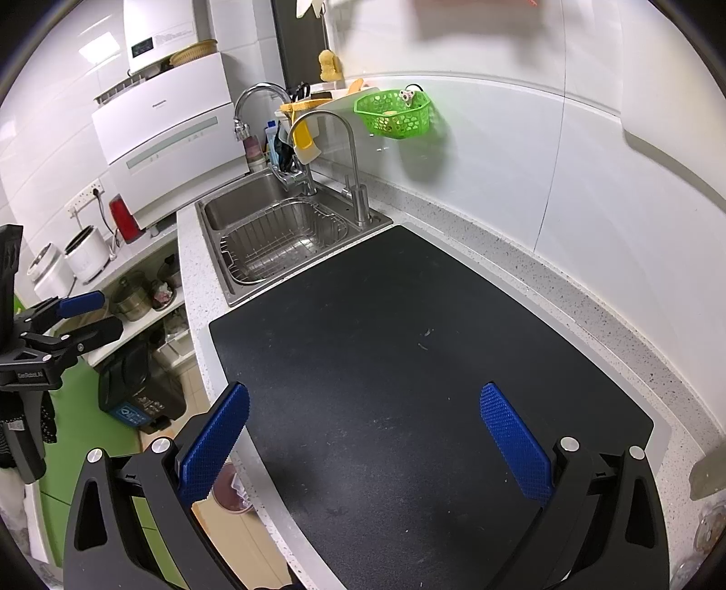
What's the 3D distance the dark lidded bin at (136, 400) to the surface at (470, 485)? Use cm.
Best guess: 141.6 centimeters.
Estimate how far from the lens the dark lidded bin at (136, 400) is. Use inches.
It's 37.2 inches away.
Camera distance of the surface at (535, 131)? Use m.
Roughly 0.285 meters.
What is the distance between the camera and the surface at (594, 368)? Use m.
Maybe 0.312 meters.
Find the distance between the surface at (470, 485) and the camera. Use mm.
Around 251 millimeters.
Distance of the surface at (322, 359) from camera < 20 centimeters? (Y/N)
N
